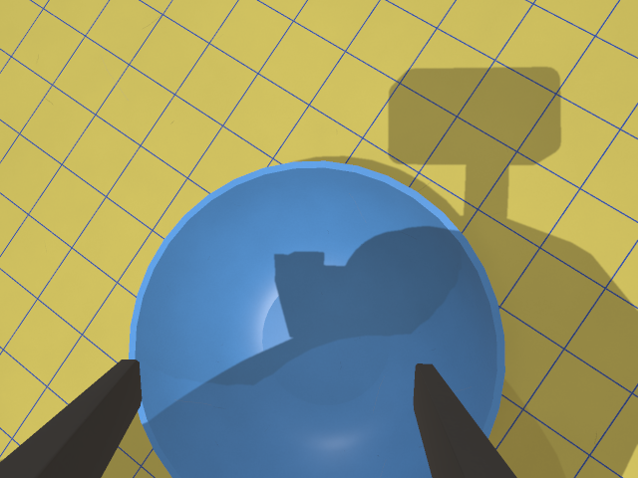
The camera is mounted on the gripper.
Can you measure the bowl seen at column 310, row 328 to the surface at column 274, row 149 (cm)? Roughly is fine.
10

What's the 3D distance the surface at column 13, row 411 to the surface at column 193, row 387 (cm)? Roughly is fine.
12

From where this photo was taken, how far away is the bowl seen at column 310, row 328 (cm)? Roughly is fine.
27

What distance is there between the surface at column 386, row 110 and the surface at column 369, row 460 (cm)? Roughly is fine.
17

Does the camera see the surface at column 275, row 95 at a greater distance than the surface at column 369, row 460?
yes

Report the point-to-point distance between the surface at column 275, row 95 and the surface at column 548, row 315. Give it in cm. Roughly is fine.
18

